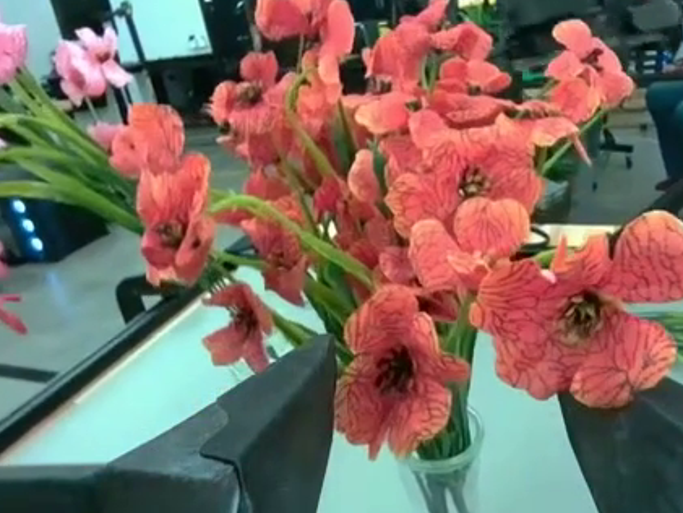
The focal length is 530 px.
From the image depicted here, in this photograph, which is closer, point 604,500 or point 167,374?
point 604,500

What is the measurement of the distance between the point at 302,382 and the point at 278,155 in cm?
13.8

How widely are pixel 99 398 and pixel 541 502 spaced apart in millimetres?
449

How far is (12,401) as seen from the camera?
6.851 feet

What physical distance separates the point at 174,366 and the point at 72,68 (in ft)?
1.196

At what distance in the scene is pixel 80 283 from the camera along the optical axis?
3.018 m

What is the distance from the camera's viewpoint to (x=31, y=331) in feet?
8.477

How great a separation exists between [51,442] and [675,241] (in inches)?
22.65

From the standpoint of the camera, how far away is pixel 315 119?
7.83 inches

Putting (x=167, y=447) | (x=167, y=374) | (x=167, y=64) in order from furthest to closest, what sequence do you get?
(x=167, y=64), (x=167, y=374), (x=167, y=447)

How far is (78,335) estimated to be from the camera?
8.152ft

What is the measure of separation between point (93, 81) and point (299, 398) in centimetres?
29.3

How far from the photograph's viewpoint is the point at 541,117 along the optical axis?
0.177m

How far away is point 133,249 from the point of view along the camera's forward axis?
336.8cm

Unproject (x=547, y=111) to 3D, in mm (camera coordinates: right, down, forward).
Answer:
(72, -51, 179)

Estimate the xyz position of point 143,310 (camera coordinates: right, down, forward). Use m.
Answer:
(-0.270, 0.075, 0.754)

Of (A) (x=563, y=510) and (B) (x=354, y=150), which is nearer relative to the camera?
(B) (x=354, y=150)

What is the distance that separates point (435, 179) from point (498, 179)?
22mm

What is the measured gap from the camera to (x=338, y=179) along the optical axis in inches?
7.71

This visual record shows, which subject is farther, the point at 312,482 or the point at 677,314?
the point at 677,314

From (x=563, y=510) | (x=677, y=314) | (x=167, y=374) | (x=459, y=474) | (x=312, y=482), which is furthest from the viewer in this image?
(x=167, y=374)

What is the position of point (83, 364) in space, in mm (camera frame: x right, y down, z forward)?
(-287, 121, 617)

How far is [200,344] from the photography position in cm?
63.4
